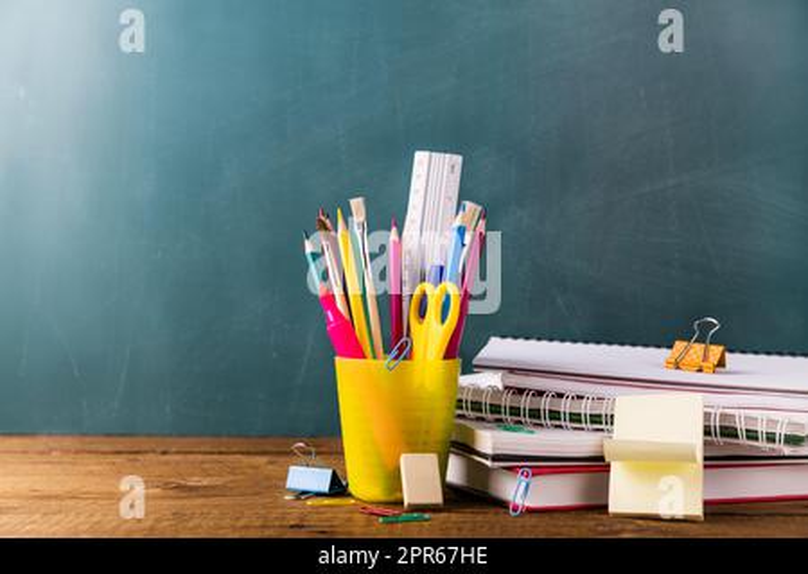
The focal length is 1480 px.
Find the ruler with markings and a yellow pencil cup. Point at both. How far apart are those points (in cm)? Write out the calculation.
Ruler with markings: at (428, 217), depth ≈ 98.4 cm
Yellow pencil cup: at (394, 420), depth ≈ 91.2 cm
Difference in the image plane ≈ 13.0 cm
Depth difference = 98.4 - 91.2 = 7.2 cm
Distance = √(difference in the image plane² + depth difference²) = √(13.0² + 7.2²) = 14.9 cm
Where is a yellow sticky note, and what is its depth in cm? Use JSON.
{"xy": [658, 456], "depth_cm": 88.6}
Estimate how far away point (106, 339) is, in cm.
122.3
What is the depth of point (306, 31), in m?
1.232
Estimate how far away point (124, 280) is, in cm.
122.8
